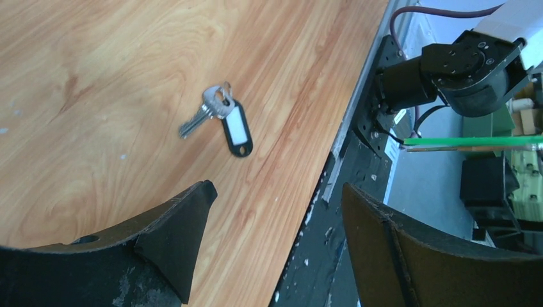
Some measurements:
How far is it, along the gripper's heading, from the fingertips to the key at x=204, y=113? 7 cm.
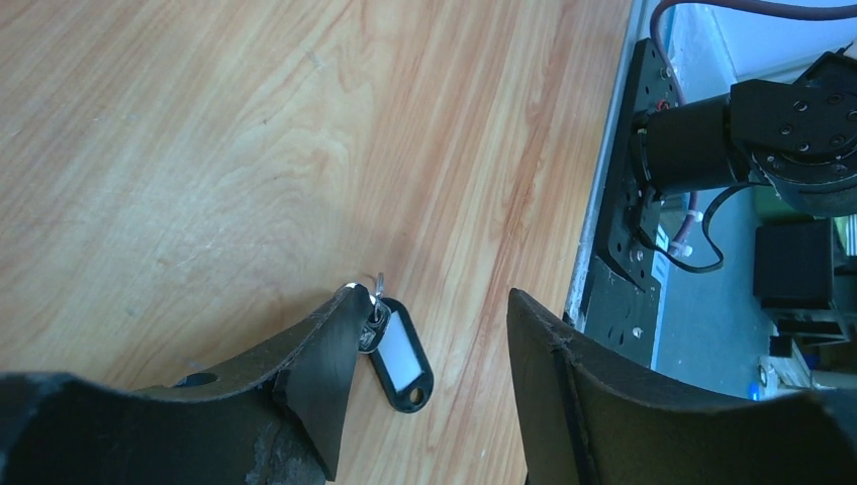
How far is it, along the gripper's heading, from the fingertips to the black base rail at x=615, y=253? 10 cm.
